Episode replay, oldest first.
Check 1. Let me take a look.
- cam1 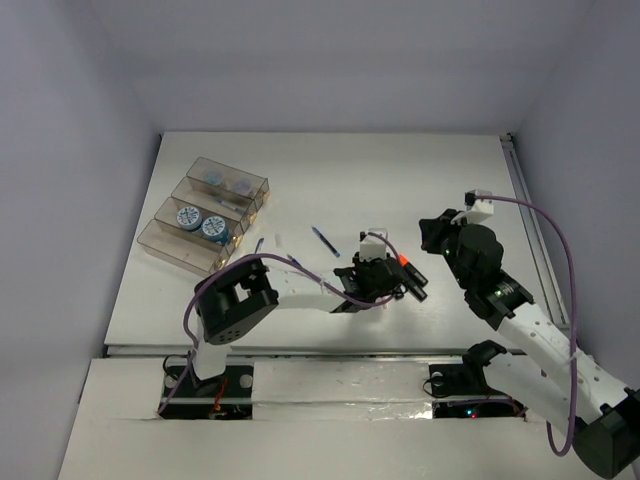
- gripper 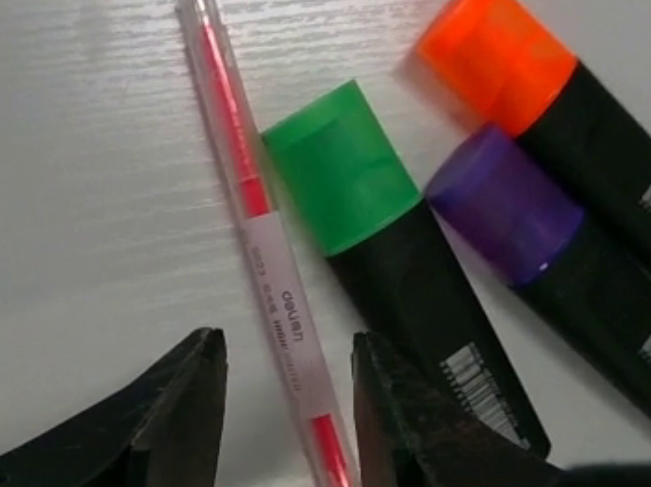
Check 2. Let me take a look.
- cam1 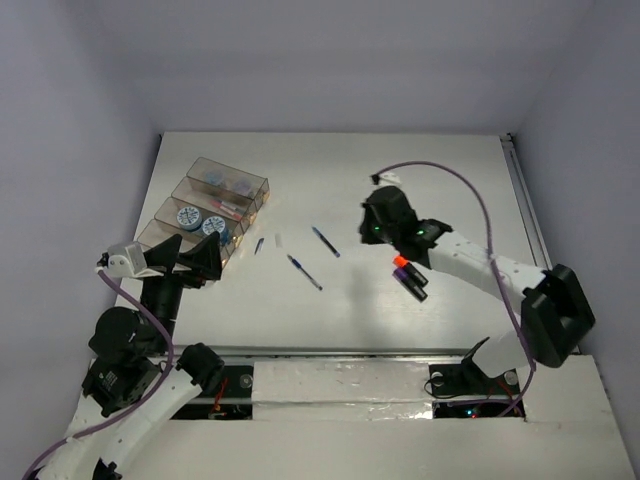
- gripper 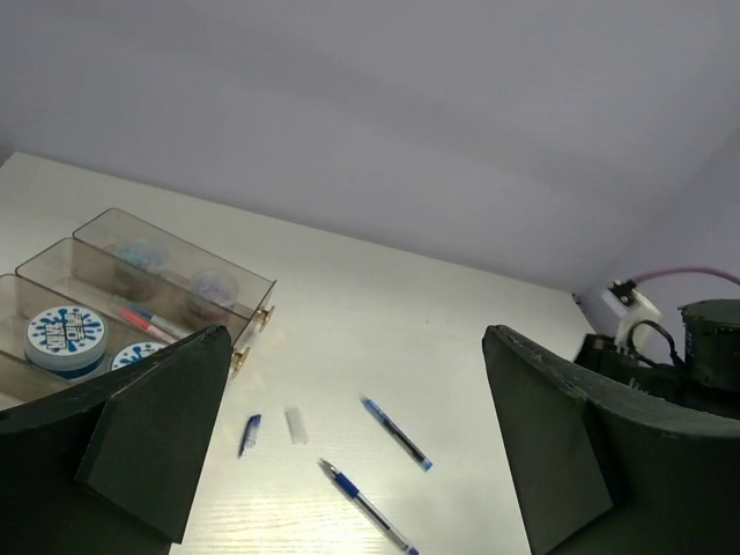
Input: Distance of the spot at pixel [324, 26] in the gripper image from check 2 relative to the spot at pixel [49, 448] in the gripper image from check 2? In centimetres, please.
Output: ~67.3 cm.
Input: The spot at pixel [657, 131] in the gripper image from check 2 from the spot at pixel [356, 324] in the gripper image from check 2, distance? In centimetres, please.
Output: ~66.6 cm.
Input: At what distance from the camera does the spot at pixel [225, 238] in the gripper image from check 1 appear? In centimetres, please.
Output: ~17.0 cm.
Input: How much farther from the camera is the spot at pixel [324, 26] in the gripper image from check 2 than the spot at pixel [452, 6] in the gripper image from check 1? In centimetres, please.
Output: 44.8 cm.
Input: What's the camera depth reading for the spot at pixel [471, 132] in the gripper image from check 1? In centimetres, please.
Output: ~18.5 cm.
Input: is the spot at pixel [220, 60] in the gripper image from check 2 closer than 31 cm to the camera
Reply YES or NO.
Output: NO.
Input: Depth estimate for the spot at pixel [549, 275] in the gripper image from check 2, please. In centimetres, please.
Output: ~104.5 cm.
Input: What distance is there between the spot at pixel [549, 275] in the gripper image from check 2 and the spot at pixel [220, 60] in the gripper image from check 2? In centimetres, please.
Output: ~80.5 cm.
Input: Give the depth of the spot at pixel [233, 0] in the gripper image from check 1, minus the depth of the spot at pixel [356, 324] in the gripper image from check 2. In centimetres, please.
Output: -51.4 cm.
